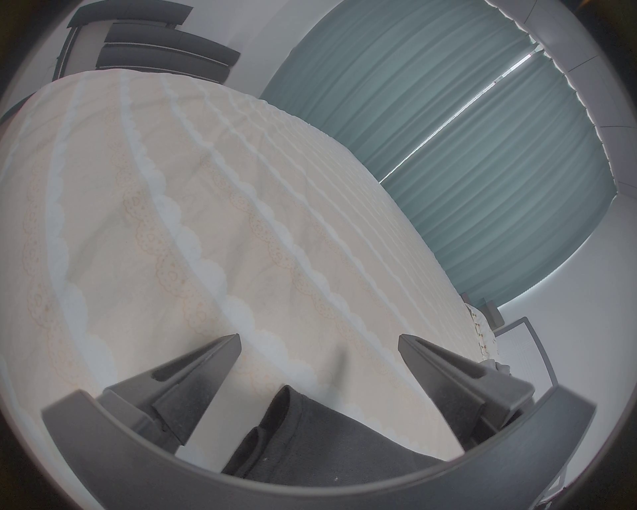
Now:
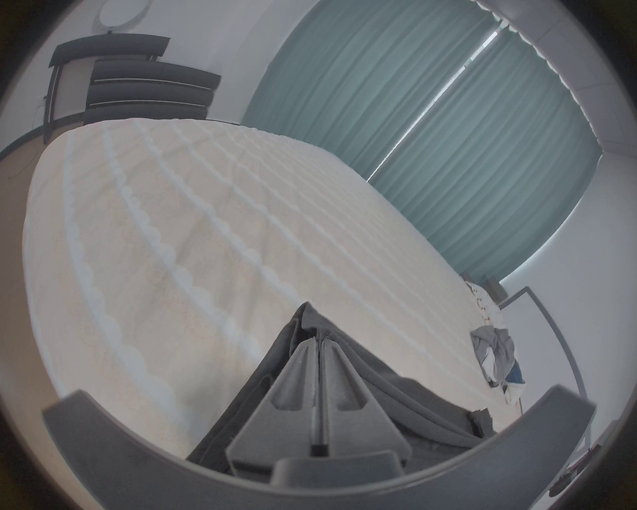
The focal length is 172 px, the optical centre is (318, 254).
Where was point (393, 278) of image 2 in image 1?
[411, 307]
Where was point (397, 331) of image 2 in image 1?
[415, 385]
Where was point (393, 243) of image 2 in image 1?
[409, 259]
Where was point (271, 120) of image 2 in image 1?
[286, 105]
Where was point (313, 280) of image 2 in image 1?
[316, 321]
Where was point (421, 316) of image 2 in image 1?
hidden
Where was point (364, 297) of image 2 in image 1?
[383, 341]
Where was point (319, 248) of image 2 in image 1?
[329, 263]
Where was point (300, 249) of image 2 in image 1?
[300, 263]
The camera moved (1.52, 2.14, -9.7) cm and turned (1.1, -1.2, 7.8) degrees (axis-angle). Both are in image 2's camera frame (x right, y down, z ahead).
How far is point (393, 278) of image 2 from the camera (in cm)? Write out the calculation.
Match in image 1: (411, 307)
Lens distortion: too large to triangulate
Depth by eye ≈ 36.8 cm
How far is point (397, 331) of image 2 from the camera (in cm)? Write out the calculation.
Match in image 1: (415, 385)
Lens distortion: too large to triangulate
Depth by eye ≈ 25.5 cm
